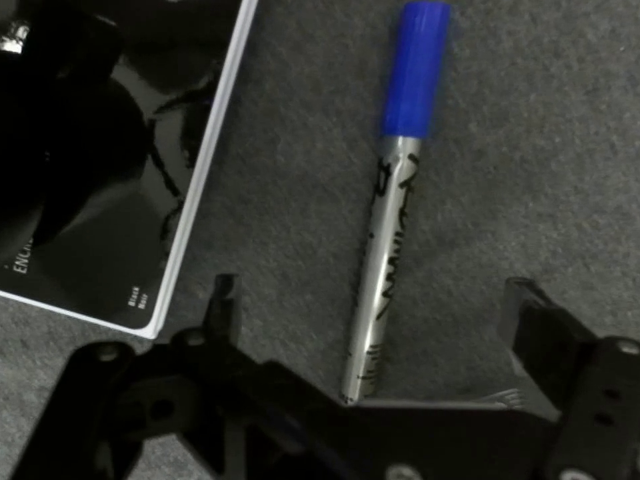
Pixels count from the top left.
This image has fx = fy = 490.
Question: Depth-wise, how much farther is the surface at 627,316 than the marker at 391,219? Give it in cm.
Answer: 3.8

Question: Find the distance between the surface at 503,186 and the camera. Give it in cm.
Answer: 20.5

Question: Which has the larger depth value, the surface at 468,451 or the surface at 422,255?
Answer: surface at 422,255

Question: Which is closer to the camera if you compare the surface at 270,415 and the surface at 223,356?
Answer: surface at 270,415

Question: Please compute the straight-line distance between the surface at 322,223 and the marker at 391,219. Give it in cm.
Answer: 2.9

